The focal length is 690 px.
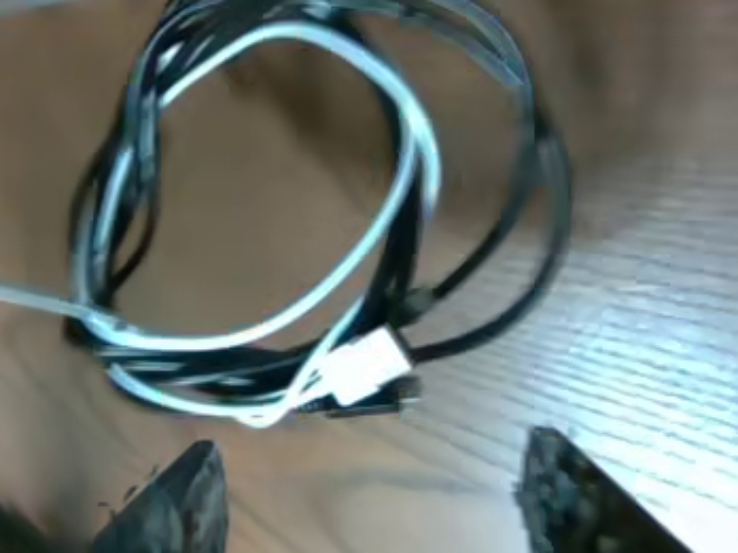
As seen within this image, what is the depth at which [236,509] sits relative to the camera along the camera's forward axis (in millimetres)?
362

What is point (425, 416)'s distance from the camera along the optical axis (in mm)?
269

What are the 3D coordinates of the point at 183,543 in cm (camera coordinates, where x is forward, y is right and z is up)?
(7.5, -2.0, -2.9)

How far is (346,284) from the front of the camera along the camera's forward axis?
0.920 ft

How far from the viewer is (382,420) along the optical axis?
0.284m

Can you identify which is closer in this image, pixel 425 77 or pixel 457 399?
pixel 425 77

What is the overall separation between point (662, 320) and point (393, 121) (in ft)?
0.372

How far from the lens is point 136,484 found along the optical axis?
1.393ft

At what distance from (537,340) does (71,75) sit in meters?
0.295

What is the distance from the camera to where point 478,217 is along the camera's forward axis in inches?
9.29

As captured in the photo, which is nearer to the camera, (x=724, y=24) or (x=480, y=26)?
(x=724, y=24)

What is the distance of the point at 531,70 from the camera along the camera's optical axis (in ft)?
0.698

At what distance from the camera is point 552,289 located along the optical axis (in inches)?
8.85

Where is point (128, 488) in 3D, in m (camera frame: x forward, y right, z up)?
(0.432, -0.151, -0.133)

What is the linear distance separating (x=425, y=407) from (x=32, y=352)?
0.330 metres

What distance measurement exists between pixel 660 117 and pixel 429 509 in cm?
17.3

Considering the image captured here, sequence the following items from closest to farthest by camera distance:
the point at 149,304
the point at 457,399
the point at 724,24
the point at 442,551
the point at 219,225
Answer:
the point at 724,24 → the point at 457,399 → the point at 442,551 → the point at 219,225 → the point at 149,304

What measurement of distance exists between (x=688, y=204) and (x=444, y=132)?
0.271 feet

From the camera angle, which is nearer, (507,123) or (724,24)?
(724,24)

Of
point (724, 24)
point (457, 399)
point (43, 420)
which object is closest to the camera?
point (724, 24)

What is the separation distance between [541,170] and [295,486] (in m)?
0.194

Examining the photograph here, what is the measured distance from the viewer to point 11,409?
20.54 inches

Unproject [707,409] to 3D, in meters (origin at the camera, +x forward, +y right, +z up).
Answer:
(0.203, 0.099, -0.039)
